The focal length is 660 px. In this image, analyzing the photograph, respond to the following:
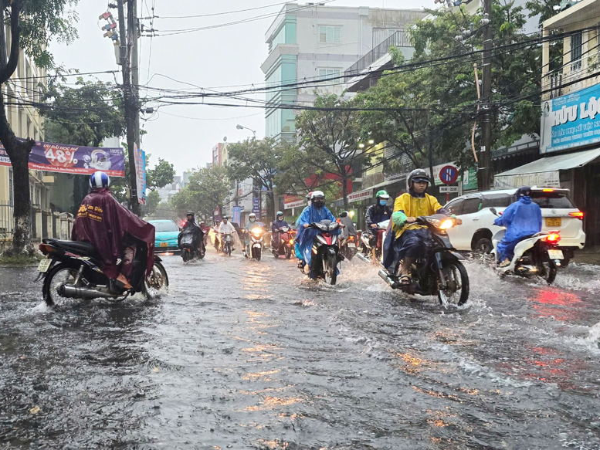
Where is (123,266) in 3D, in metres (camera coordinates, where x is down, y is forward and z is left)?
(0.46, 7.30, 1.95)

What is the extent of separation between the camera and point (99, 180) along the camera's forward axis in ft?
24.1

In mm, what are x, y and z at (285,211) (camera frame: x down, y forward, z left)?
(-1291, 64878, 1445)

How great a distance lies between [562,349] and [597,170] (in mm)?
17551

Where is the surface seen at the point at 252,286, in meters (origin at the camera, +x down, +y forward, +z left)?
(0.93, 9.93, 0.72)

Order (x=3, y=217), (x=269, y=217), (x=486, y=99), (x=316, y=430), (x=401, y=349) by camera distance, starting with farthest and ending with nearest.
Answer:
1. (x=269, y=217)
2. (x=3, y=217)
3. (x=486, y=99)
4. (x=401, y=349)
5. (x=316, y=430)

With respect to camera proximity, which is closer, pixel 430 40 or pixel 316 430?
pixel 316 430

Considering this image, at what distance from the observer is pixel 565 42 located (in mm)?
21579

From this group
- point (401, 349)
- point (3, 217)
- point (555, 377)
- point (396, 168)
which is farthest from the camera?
point (396, 168)

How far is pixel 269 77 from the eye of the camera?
2527 inches

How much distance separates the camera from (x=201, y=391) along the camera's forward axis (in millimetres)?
3585

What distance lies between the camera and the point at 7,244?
19.7 m

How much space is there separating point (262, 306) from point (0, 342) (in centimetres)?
292

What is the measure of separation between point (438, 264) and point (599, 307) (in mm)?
1808

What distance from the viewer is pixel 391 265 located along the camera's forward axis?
321 inches

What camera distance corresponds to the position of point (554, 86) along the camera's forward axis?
2183 centimetres

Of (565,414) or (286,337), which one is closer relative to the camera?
(565,414)

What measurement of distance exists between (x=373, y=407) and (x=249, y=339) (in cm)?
209

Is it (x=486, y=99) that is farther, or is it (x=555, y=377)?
(x=486, y=99)

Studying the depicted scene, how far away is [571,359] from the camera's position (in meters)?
4.31

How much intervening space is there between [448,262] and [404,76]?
19296mm

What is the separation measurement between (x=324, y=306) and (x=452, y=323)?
5.99ft

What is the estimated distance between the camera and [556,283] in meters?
10.0
